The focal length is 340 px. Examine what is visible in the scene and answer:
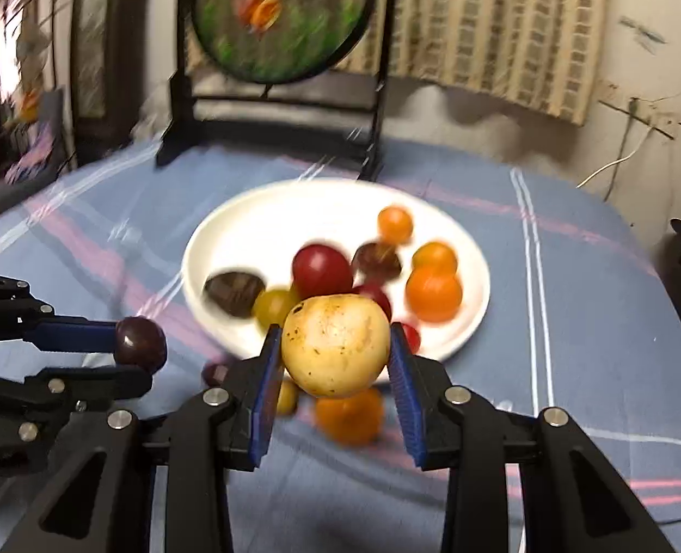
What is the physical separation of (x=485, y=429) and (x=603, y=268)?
1.205 ft

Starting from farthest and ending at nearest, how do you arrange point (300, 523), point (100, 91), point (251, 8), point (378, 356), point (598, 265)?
point (100, 91) > point (251, 8) > point (598, 265) > point (300, 523) > point (378, 356)

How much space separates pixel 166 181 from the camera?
422mm

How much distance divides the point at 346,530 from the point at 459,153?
1.885 feet

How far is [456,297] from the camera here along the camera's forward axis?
0.777ft

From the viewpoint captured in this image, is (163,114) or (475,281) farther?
(163,114)

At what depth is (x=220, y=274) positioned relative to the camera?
238mm

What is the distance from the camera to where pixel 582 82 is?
59.5 cm

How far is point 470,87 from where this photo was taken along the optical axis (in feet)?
2.560

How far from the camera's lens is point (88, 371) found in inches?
4.16

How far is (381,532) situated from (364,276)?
199mm

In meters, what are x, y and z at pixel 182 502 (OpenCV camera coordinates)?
(-0.028, 0.042, 0.045)

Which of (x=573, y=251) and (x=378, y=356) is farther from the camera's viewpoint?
(x=573, y=251)

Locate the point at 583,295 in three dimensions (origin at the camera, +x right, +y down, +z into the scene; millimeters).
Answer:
(246, 25, 274)

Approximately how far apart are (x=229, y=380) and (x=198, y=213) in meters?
0.314

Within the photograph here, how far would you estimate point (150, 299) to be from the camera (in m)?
0.253

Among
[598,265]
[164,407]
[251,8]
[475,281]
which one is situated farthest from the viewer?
[251,8]

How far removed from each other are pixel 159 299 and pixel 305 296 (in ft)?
0.447

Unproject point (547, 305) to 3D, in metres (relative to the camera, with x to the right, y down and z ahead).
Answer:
(0.191, 0.030, 0.267)

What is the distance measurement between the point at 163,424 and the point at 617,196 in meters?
1.225

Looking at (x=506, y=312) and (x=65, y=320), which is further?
(x=506, y=312)

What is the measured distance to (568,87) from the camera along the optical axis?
0.636 meters

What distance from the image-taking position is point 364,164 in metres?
0.407
